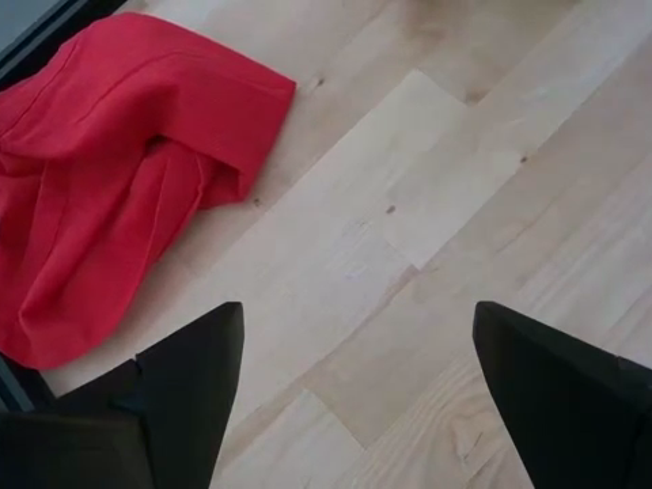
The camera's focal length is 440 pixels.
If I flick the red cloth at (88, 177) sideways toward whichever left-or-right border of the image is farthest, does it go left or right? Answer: right
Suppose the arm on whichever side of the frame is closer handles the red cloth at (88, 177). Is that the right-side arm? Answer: no
